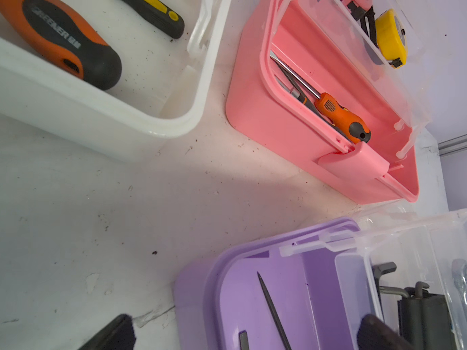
[request] Estimate the distance from the fingertips to the pink toolbox at (x=309, y=31). I need it in centimeters.
[reply] 29.7 cm.
